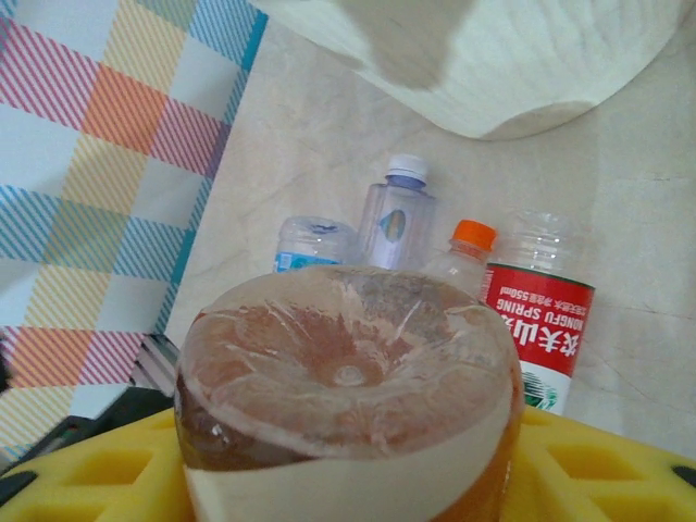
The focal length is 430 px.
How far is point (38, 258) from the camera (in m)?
0.535
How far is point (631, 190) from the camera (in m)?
0.266
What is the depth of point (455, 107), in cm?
28.2
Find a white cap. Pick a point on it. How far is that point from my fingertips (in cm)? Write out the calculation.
Where the fingertips would meet: pixel (349, 423), depth ≈ 9.3 cm
White cap: pixel (407, 165), depth ≈ 33.7 cm
Ahead = object depth - fingertip depth = 33.7 - 9.3 = 24.4 cm
Right of the fingertips ≈ 4.9 cm
Down from the fingertips ≈ -11.1 cm
Distance = √(ahead² + right² + down²) = √(24.4² + 4.9² + (-11.1)²) = 27.3 cm
